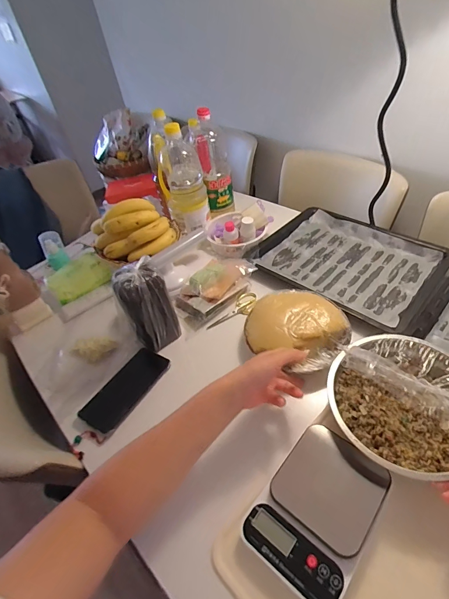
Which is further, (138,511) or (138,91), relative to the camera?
(138,91)

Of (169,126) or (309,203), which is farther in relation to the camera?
(309,203)

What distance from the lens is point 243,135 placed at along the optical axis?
1.118 metres

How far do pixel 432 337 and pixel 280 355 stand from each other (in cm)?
32.2

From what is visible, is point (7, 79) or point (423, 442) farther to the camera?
point (7, 79)

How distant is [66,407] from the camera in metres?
0.597

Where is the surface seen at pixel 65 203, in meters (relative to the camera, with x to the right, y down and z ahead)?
(-0.529, -0.322, 1.141)

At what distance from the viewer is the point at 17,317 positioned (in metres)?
0.723

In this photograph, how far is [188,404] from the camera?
16.92 inches

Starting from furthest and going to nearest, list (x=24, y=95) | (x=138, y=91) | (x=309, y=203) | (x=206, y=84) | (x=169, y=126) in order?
(x=24, y=95), (x=206, y=84), (x=138, y=91), (x=309, y=203), (x=169, y=126)

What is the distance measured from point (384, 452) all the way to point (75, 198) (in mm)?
1178

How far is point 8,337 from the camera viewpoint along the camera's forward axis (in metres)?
0.732

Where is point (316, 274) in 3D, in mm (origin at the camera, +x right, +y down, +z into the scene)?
(214, -59, 742)

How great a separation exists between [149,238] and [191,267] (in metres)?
0.115

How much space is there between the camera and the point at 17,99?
1940 millimetres

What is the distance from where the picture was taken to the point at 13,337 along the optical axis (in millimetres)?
737

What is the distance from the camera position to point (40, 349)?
28.05 inches

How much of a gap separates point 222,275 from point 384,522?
508mm

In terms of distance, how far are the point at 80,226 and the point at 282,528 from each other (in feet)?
3.720

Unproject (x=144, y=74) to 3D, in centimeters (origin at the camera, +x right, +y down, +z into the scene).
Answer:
(-36.2, -103.8, 155.0)

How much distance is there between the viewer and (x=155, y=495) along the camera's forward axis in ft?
1.281

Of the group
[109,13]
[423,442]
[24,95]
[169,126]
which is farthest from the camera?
[24,95]

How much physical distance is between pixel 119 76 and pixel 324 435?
1635 millimetres
